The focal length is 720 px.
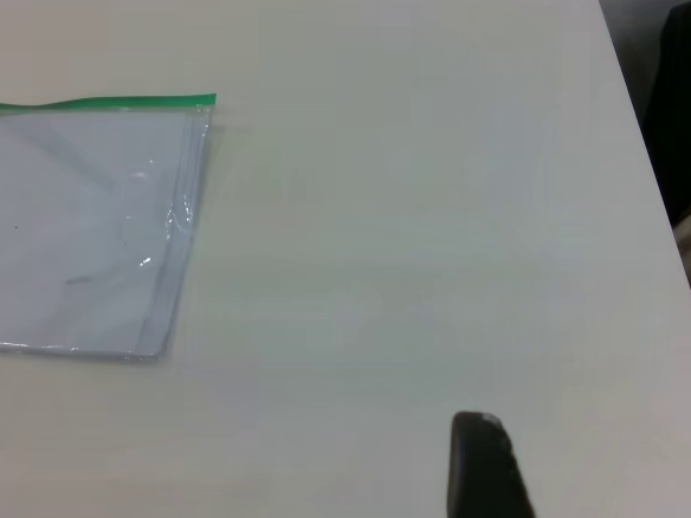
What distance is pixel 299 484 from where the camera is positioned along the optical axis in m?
0.468

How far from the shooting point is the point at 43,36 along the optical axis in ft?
2.284

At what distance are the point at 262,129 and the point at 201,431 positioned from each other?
275mm

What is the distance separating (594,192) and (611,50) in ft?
0.575

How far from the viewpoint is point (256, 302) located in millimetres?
541

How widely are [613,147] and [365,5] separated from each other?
0.920 ft

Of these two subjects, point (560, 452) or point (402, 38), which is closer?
point (560, 452)

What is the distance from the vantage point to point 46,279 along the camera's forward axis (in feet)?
1.797

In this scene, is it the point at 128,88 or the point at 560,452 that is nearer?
the point at 560,452

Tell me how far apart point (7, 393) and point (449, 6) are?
534 mm

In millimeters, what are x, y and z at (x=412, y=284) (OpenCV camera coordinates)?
(51, 19, 550)

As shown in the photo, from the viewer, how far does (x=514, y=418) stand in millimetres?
495

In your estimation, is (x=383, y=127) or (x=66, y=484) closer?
(x=66, y=484)

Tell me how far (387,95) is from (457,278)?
0.200 m

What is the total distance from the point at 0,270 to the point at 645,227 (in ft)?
1.657

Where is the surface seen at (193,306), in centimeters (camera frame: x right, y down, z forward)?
(-11.4, 3.6, 53.9)

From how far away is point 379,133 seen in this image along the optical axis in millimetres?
634

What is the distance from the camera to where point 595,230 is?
58.0 centimetres

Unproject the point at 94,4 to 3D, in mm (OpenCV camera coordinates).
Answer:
(-251, -255, 722)

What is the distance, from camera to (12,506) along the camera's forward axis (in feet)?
1.504

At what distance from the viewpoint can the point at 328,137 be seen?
0.630 metres
